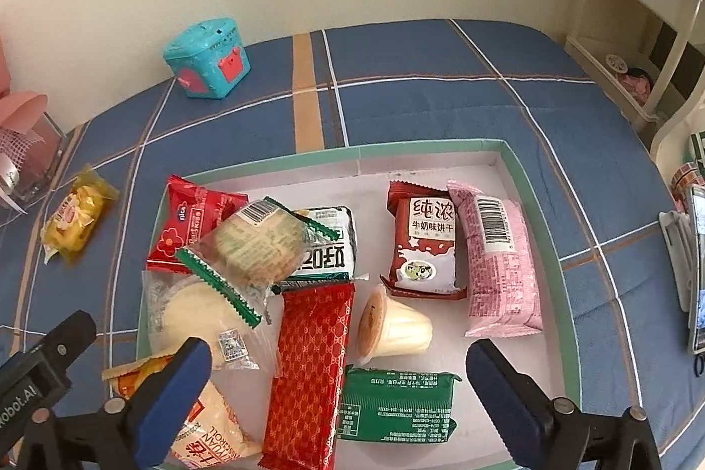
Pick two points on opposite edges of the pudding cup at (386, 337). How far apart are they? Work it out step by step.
Actual size ~ 3.6 cm
Endpoints: (371, 359), (409, 306)
Apparent size = sqrt((409 - 371)**2 + (359 - 306)**2) = 65 px
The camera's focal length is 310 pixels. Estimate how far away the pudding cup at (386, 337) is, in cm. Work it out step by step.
Distance = focal length * actual size / apparent size = 310 * 3.6 / 65 = 17.2 cm
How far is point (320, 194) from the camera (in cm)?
24.0
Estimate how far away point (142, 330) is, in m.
0.185
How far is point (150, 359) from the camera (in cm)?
13.7
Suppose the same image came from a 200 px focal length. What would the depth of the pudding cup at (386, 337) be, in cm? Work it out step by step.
Distance = focal length * actual size / apparent size = 200 * 3.6 / 65 = 11.1 cm
